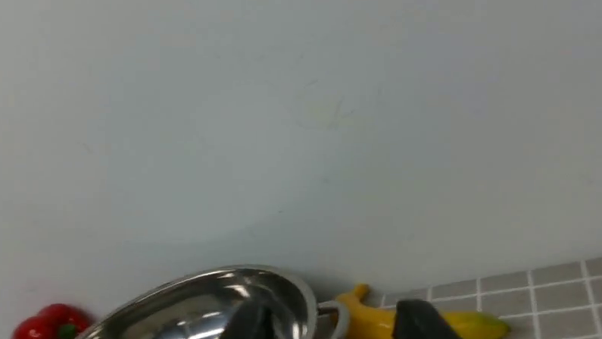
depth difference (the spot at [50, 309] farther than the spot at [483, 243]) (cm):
13.6
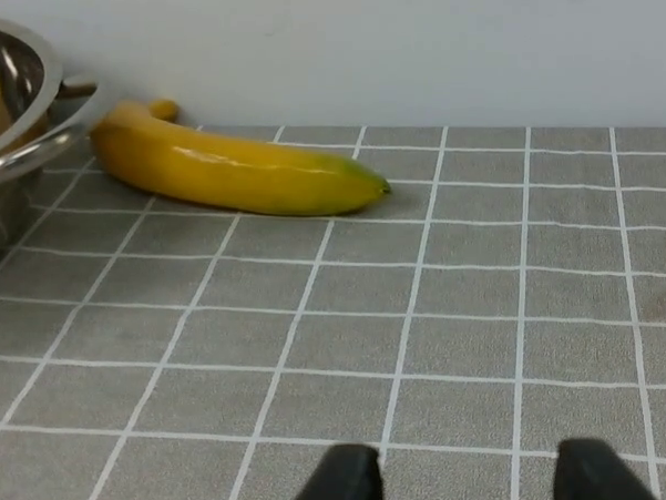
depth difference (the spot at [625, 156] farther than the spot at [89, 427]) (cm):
15.2
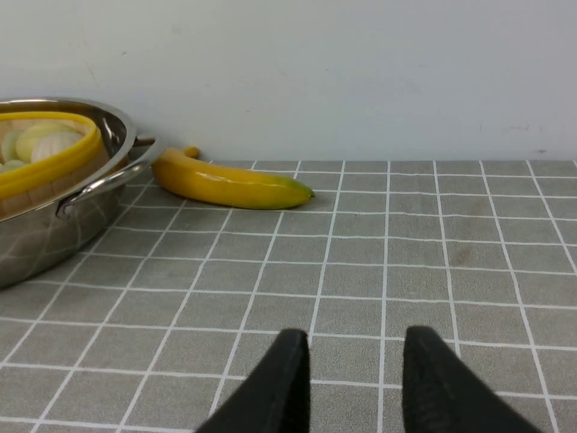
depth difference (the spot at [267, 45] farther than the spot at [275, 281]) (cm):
12.9
